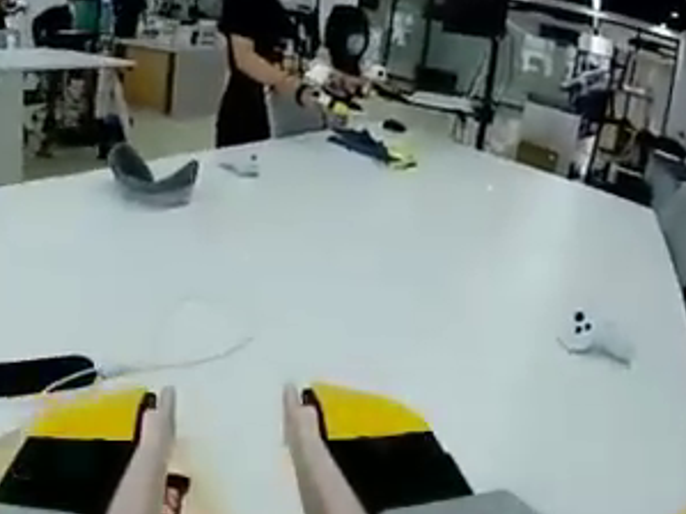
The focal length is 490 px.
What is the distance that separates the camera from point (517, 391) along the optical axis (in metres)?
0.547

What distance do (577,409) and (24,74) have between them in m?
2.773

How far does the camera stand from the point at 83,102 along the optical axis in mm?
3457

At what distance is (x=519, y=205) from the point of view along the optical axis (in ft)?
4.064

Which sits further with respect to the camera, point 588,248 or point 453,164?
point 453,164

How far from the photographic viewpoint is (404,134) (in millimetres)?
1811

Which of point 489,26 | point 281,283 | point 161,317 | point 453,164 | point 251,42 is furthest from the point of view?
point 489,26

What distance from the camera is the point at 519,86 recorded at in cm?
565.4

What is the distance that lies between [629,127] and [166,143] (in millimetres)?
4788

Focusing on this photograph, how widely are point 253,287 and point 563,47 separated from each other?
616.8cm

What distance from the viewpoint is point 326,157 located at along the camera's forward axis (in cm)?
131.4

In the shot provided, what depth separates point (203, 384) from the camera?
1.514 feet

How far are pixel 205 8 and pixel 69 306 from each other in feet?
17.909

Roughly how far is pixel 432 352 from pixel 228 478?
30.8 cm

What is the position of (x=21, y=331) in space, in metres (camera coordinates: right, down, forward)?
(-0.338, 0.097, 0.440)

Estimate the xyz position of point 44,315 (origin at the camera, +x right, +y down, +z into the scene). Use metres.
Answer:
(-0.330, 0.080, 0.475)

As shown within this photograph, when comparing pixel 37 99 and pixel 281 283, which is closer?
pixel 281 283

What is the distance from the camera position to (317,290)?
2.216 ft

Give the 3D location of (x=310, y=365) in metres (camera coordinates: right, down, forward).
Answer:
(-0.031, 0.120, 0.527)

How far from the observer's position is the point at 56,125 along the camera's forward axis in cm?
335.9

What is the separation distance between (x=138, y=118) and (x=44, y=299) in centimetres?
411.3

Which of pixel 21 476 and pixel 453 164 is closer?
pixel 21 476

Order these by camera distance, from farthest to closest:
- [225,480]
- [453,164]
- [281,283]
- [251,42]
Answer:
[453,164] > [251,42] > [281,283] > [225,480]
